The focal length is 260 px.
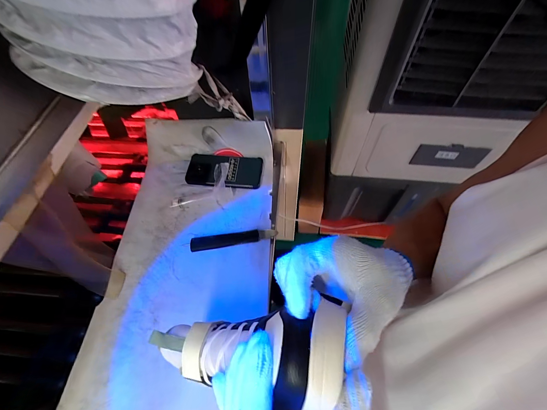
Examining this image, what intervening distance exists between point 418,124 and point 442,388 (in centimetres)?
62.0

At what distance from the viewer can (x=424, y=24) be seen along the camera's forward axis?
0.473 meters

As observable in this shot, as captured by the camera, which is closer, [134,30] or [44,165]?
[134,30]

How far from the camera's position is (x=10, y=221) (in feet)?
1.020

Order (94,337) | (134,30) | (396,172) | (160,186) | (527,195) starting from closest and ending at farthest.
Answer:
1. (527,195)
2. (134,30)
3. (94,337)
4. (160,186)
5. (396,172)

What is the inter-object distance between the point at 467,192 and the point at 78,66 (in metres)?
0.410

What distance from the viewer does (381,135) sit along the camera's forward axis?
0.711m

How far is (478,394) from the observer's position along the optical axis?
0.183 metres

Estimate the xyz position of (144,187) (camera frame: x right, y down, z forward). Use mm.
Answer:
(-283, -38, 570)

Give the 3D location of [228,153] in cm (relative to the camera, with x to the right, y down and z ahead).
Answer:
(-10.5, -12.1, 60.6)

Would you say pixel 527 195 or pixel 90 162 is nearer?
pixel 527 195

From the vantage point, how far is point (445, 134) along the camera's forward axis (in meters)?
0.685

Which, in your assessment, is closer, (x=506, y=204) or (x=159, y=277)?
(x=506, y=204)

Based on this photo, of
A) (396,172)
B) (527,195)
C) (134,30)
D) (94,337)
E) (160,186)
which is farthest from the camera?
(396,172)

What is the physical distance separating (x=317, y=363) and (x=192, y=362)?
0.586 feet

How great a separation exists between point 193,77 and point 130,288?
375mm

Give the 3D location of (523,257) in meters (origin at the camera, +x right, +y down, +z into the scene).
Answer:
(0.172, 0.036, 0.178)

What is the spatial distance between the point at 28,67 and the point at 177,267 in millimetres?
348

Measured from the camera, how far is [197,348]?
301 mm

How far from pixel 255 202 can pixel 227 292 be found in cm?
19.2

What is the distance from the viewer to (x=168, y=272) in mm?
484

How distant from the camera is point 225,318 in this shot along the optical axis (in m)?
0.441

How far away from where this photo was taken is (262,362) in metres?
0.202
